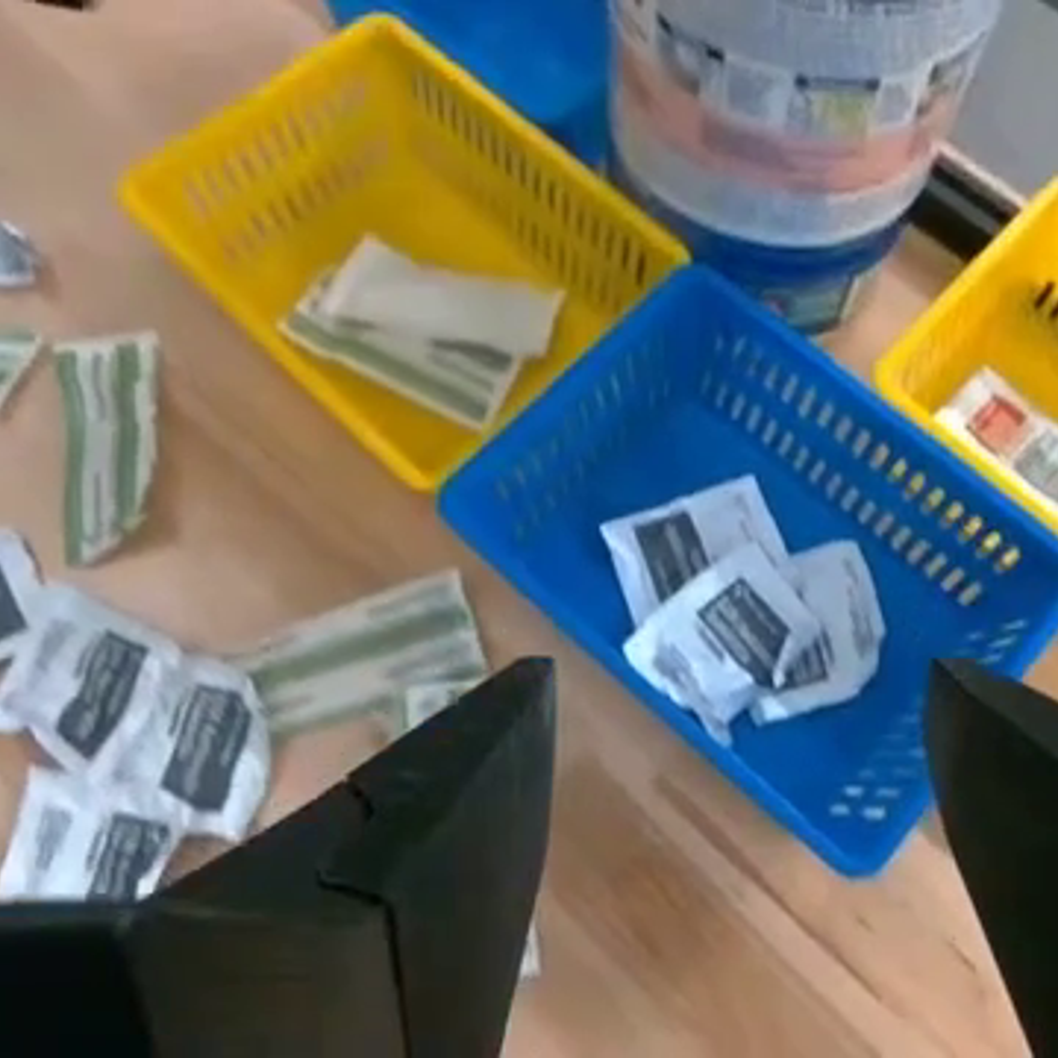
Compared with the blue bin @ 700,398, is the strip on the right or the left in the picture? left
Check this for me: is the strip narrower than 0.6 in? no
